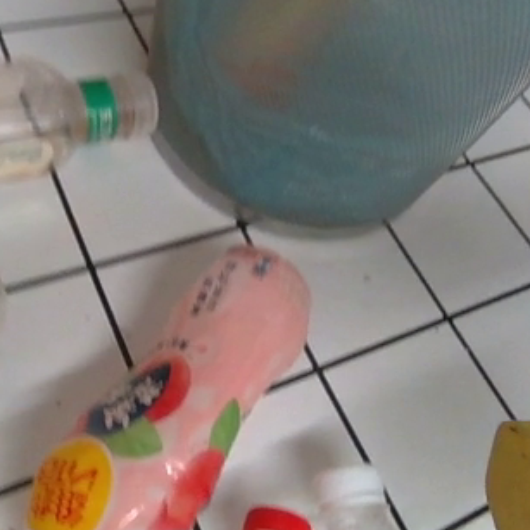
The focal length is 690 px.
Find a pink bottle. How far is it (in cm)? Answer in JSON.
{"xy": [121, 492], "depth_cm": 26.4}
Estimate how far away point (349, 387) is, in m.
0.38
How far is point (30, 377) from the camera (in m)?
0.35
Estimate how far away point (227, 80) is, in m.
0.36
